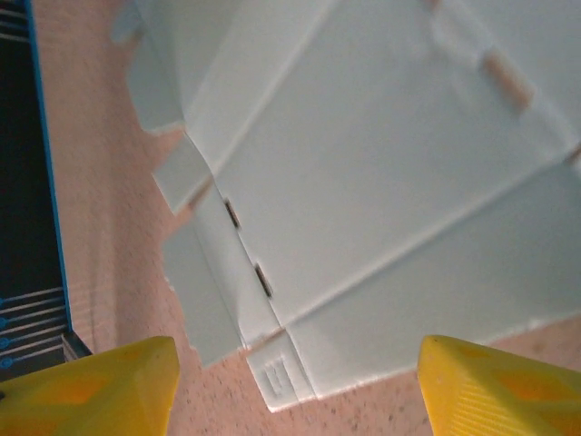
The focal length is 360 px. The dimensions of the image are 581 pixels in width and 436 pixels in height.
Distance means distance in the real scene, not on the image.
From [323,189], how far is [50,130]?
542 millimetres

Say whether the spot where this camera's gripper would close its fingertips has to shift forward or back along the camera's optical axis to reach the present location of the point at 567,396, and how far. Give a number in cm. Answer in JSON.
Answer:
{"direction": "back", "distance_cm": 3.1}

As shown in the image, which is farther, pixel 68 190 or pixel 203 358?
pixel 68 190

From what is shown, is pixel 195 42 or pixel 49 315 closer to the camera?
pixel 195 42

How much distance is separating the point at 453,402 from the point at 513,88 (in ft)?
0.294

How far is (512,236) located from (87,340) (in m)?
0.584

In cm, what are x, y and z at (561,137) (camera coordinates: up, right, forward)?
(2.3, 7.5, 9.8)

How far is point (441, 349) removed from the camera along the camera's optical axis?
8.0 cm

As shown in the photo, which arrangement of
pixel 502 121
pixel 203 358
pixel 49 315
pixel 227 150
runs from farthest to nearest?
pixel 49 315
pixel 203 358
pixel 227 150
pixel 502 121

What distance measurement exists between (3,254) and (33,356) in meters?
0.192

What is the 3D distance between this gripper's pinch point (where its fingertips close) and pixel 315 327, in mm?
87

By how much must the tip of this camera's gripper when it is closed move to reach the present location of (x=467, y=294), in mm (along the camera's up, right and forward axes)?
(9, 59, 29)

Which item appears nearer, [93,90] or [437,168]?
[437,168]

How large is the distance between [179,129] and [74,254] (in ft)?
1.221

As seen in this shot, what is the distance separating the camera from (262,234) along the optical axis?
7.80 inches

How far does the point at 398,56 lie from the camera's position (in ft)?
0.424

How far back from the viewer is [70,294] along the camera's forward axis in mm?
573

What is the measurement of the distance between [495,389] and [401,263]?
3.02 inches

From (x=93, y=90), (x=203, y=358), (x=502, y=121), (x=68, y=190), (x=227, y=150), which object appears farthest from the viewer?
(x=68, y=190)

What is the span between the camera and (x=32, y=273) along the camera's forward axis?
62.0cm

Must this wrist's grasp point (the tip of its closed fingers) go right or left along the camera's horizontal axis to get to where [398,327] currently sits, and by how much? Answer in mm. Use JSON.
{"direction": "right", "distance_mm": 42}

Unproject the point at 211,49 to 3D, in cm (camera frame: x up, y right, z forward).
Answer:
(10.3, -4.8, 21.2)

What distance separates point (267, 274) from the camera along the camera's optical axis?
0.656 ft

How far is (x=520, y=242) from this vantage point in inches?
4.27

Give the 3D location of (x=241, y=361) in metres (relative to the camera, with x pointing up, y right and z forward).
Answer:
(-0.091, -0.033, 0.230)

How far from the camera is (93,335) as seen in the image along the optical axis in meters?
0.499

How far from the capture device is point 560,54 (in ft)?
0.316
